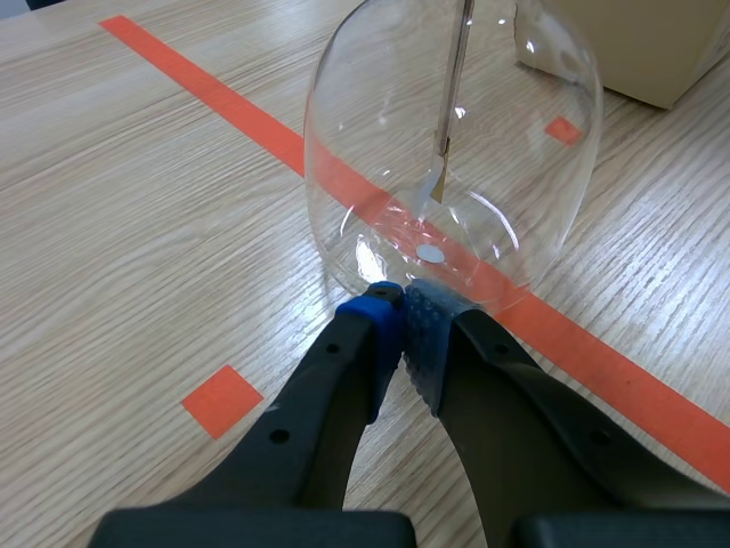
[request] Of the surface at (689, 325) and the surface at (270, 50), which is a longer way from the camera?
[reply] surface at (270, 50)
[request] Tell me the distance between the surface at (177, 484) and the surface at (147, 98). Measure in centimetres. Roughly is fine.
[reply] 23
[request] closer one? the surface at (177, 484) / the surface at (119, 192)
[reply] surface at (177, 484)
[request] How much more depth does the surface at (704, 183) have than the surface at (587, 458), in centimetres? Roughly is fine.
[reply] 13
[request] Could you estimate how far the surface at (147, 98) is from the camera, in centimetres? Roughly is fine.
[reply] 27
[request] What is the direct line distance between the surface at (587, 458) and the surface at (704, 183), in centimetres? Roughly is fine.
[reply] 20
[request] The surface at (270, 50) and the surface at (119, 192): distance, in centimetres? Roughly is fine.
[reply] 15
